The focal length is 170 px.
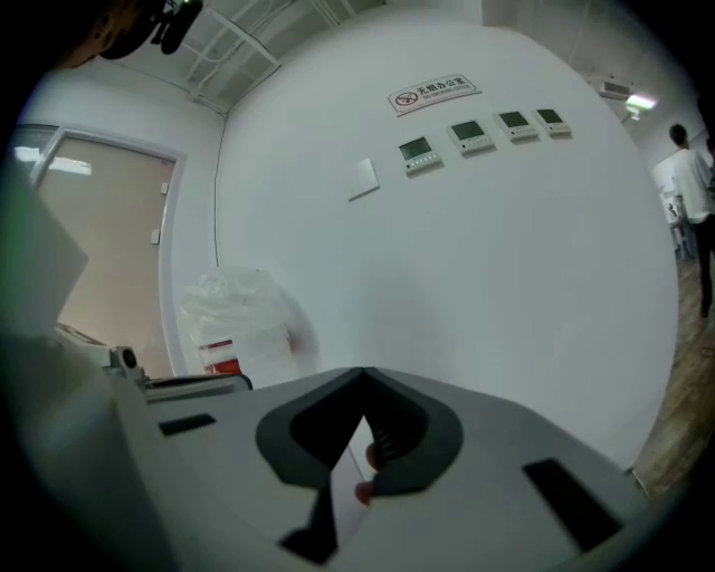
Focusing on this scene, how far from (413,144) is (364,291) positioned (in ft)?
1.213

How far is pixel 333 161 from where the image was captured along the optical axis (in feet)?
1.355

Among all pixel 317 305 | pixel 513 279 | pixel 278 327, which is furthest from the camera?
pixel 317 305

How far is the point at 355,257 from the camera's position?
39.6 centimetres

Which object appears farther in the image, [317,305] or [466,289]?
[317,305]

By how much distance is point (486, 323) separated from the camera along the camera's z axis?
0.284m

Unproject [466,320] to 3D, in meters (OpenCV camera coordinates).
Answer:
(0.209, 0.070, 0.301)

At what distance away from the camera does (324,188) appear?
426mm

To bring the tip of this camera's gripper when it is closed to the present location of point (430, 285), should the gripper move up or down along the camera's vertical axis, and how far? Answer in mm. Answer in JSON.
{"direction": "up", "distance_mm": 52}

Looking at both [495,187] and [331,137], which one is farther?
[331,137]

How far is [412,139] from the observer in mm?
318

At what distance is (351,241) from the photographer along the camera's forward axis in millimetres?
399

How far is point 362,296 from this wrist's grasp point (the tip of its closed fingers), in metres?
0.287

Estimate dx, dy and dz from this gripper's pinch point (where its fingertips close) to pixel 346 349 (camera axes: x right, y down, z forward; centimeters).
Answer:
(-3.1, 11.2, 30.8)

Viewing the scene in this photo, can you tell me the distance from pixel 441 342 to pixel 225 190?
1.177 meters

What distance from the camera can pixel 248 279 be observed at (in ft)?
1.080

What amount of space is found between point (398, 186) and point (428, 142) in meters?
0.132

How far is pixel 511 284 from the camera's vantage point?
0.862 feet

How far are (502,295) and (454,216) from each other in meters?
0.184

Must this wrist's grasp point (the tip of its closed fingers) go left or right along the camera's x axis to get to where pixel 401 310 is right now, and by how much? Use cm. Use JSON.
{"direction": "right", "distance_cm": 9.3}

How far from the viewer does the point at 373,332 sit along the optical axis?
15.09 inches

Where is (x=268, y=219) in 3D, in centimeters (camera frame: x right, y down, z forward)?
(-32.7, -23.0, 52.7)

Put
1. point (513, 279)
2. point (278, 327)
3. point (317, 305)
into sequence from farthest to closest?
point (317, 305) > point (278, 327) > point (513, 279)

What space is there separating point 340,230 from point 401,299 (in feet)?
0.742

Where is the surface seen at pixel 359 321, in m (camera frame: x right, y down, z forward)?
(-0.006, 0.087, 0.398)

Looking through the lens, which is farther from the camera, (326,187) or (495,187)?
(326,187)

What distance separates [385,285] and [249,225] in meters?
0.594
